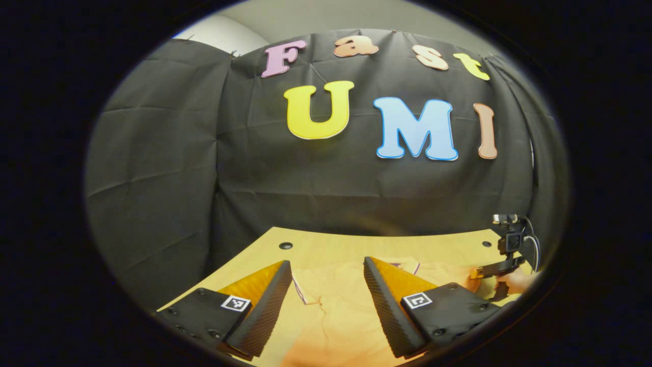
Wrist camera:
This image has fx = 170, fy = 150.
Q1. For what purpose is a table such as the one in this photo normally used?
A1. A table is normally used to provide a flat surface on which objects can be placed or work can be done.

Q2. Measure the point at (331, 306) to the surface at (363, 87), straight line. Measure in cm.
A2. Approximately 99.9 centimetres

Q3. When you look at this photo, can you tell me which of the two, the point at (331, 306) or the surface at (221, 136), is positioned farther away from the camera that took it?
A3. The surface at (221, 136)

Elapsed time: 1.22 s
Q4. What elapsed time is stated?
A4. The stated elapsed time is 1.22 s.

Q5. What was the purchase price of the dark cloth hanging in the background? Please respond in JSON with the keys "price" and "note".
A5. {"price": null, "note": "The price of the cloth cannot be determined from the photo."}

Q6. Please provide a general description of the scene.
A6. The photo is a circular wide-angle view of a light-coloured table with two gripper fingers reaching in from the bottom. Behind the table hangs a dark cloth decorated with large colourful letters. Another device stands at the right side of the table.

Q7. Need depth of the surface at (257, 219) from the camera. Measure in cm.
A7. Approximately 89.4 centimetres

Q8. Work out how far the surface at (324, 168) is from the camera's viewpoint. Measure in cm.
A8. Approximately 76.6 centimetres

